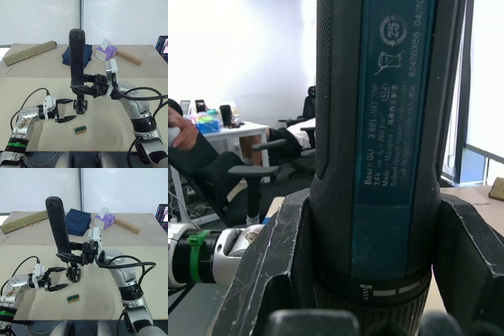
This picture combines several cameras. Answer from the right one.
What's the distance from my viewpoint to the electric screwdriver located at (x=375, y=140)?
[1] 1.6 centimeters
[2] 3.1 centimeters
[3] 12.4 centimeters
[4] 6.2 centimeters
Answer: 4
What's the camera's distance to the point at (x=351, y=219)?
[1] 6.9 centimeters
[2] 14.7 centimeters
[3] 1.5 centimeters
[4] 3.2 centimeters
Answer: 1
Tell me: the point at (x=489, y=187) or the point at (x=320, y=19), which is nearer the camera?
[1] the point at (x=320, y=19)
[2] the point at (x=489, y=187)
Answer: 1
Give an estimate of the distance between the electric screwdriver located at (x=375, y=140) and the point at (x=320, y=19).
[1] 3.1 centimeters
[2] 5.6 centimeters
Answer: 1
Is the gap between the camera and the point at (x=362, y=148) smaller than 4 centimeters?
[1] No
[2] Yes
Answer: 1
